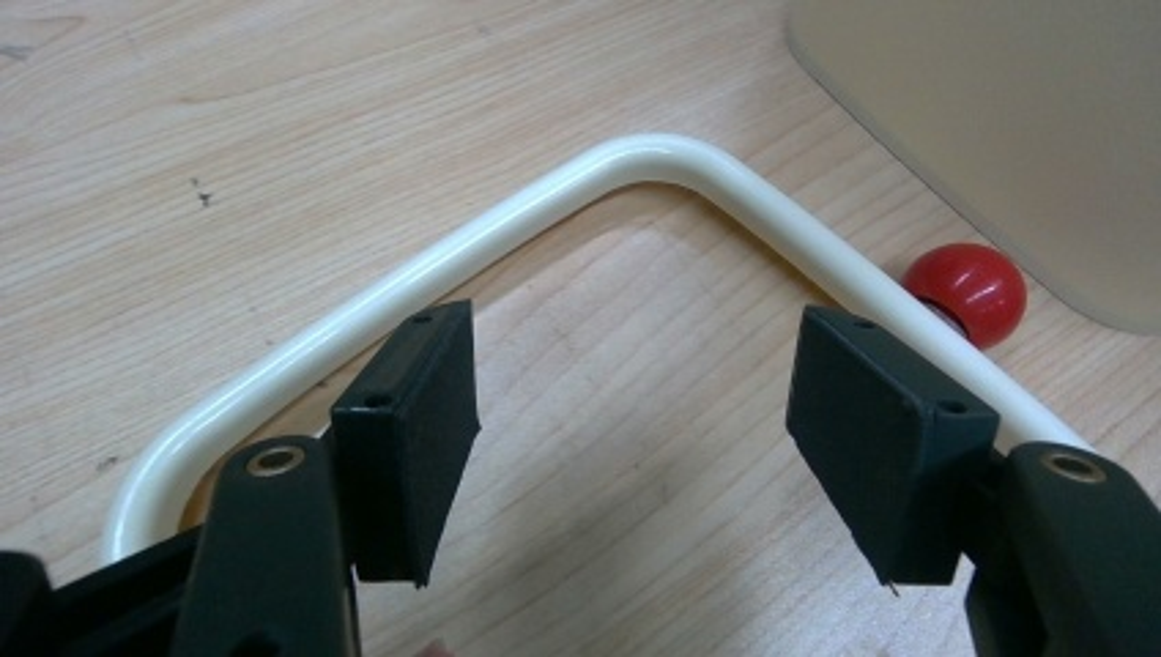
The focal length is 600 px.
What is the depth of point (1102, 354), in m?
0.14
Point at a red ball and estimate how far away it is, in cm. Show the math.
Position in the image: (973, 291)
Edge pixels: (931, 252), (1018, 323)
Apparent size = √((1018 - 931)² + (323 - 252)²) = 112 px
Physical size ≈ 2.3 cm
Distance from the camera = focal length · physical size / apparent size = 600 · 2.3 / 112 = 12.3 cm
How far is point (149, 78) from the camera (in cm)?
17.7
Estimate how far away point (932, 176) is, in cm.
16.1
